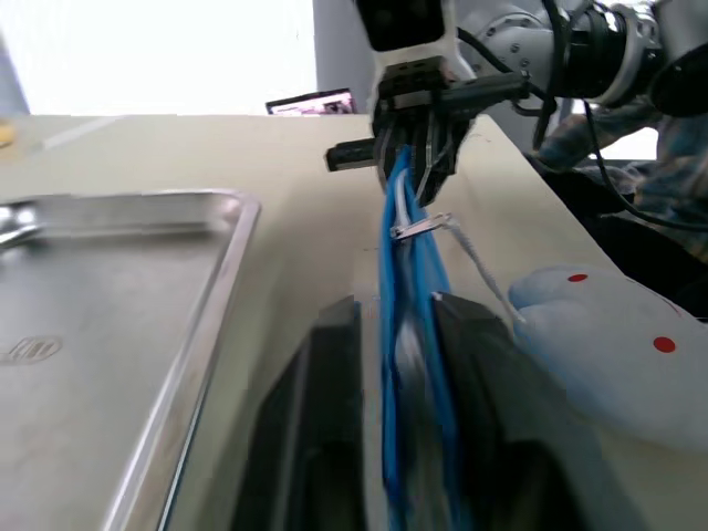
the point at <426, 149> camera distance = 8.2 inches
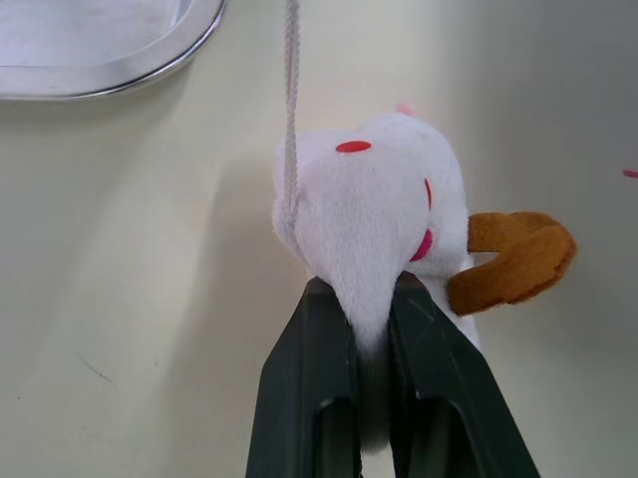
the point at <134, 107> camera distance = 5.2 inches
